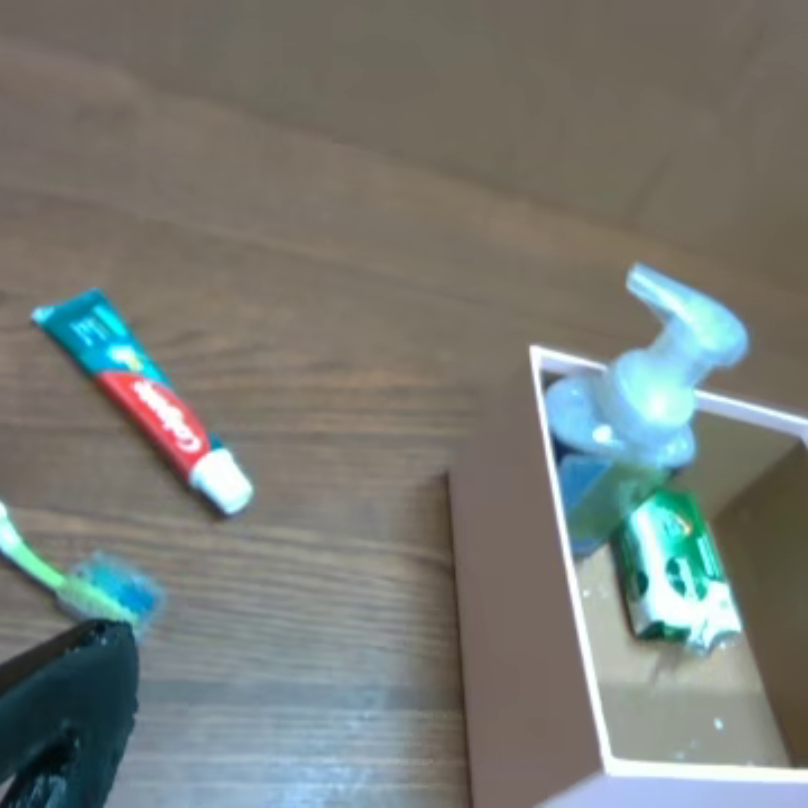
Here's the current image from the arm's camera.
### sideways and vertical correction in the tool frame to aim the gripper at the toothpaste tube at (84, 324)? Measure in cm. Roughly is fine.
Left 20cm and down 5cm.

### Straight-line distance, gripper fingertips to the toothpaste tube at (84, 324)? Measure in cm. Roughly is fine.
Approx. 34cm.

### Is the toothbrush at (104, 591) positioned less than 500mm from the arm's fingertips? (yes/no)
Yes.

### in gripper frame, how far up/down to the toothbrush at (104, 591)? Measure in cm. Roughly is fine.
Down 12cm.

